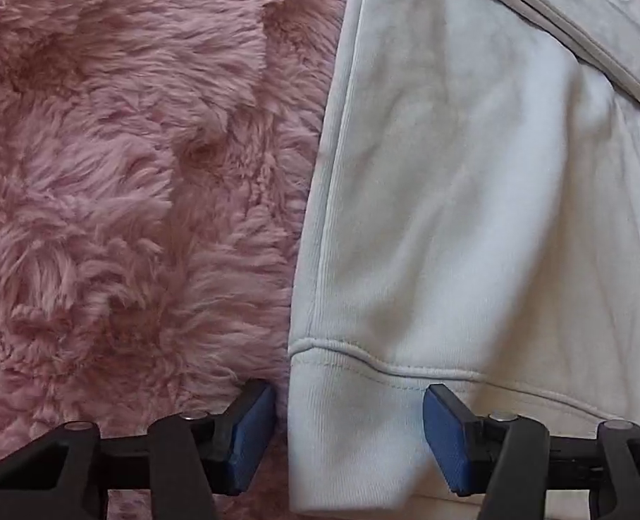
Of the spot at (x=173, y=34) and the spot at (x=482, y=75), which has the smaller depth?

The spot at (x=173, y=34)

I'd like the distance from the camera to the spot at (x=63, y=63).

136 millimetres

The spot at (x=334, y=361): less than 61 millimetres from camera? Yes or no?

No

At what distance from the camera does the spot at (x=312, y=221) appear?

157 millimetres

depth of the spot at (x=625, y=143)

305 millimetres

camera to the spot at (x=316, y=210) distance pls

159 millimetres

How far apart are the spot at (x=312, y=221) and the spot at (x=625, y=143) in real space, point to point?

263 millimetres

